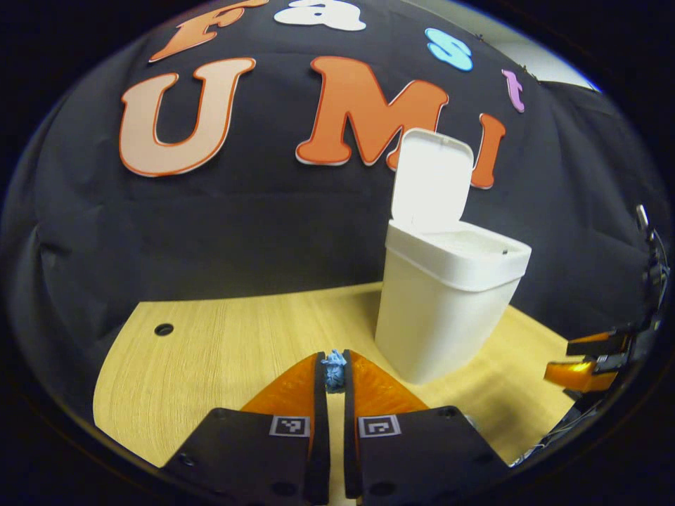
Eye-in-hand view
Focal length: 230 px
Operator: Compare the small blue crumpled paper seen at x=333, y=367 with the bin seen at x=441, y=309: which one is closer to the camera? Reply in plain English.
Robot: The small blue crumpled paper seen at x=333, y=367 and the bin seen at x=441, y=309 differ in depth, and the closer of them is the small blue crumpled paper.
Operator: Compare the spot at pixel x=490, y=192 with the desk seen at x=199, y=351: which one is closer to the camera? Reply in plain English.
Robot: The spot at pixel x=490, y=192 and the desk seen at x=199, y=351 differ in depth, and the closer of them is the desk seen at x=199, y=351.
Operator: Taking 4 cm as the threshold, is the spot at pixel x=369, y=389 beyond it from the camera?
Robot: yep
